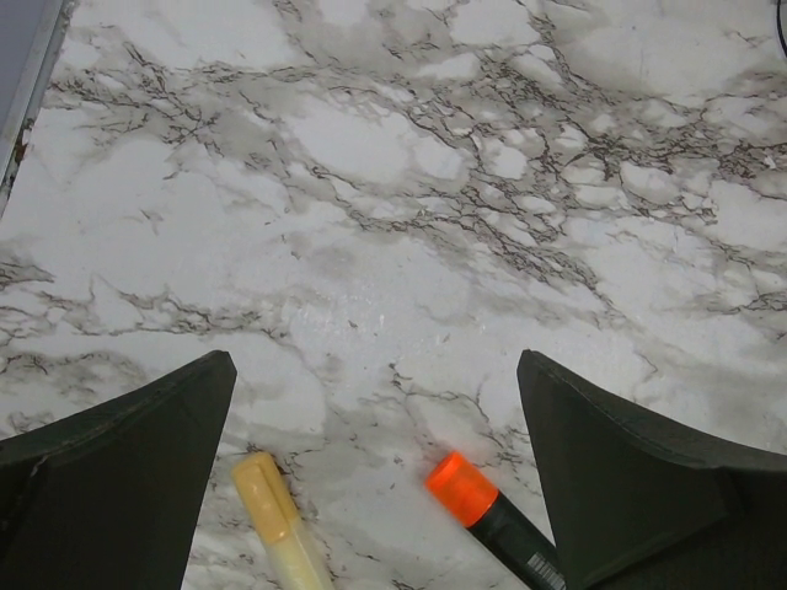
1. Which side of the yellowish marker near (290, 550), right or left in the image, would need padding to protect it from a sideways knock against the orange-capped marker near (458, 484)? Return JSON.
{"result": "right"}
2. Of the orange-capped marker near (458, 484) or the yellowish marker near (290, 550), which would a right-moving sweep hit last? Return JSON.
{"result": "the orange-capped marker"}
